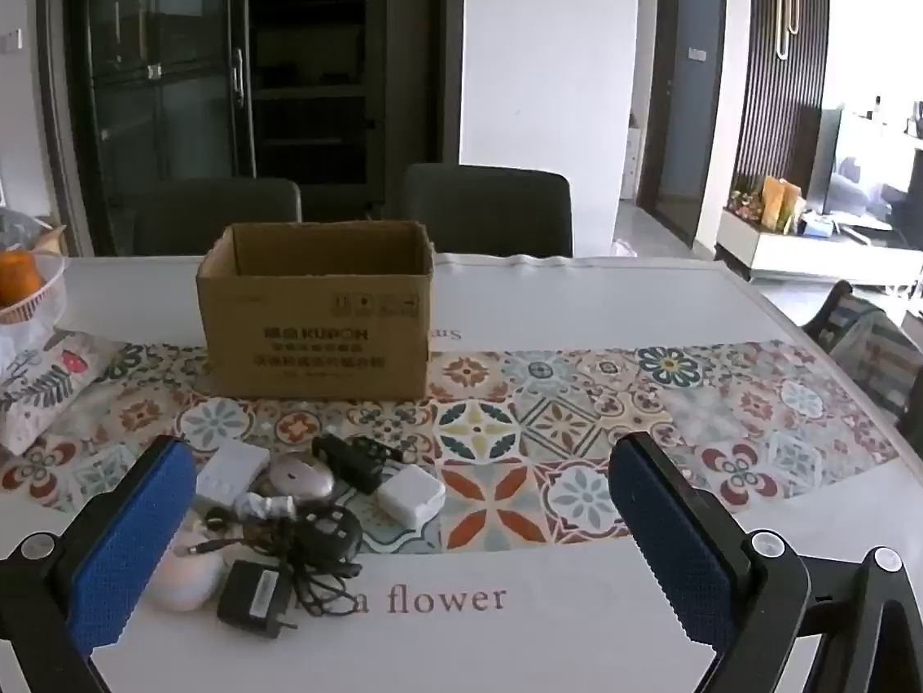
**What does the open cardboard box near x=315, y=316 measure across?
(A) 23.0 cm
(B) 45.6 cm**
A

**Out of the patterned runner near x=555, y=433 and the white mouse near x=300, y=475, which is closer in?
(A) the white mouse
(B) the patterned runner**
A

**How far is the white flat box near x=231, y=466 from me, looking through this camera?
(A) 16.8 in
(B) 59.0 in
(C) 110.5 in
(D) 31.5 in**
A

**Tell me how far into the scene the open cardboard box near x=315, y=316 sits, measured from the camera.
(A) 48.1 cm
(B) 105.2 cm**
A

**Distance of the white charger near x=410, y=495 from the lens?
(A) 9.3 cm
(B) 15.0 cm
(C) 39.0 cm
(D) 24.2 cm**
C

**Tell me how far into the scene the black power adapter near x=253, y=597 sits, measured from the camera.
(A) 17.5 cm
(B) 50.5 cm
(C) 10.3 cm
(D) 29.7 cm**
D

